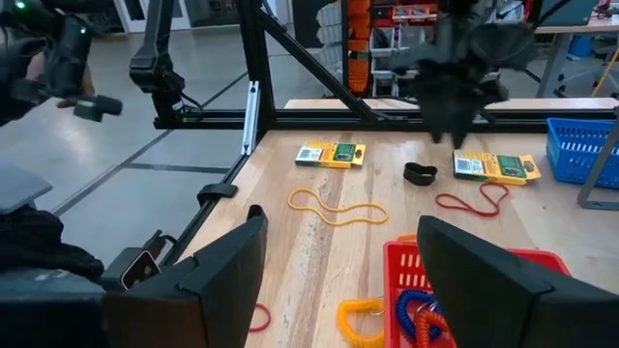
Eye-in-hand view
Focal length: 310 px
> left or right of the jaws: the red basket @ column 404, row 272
right
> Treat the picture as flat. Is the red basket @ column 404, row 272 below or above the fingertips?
below
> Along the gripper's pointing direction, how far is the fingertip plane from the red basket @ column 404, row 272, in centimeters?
16.5
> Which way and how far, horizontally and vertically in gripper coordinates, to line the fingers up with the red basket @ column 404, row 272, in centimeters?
8.4 to the right, then 14.6 down
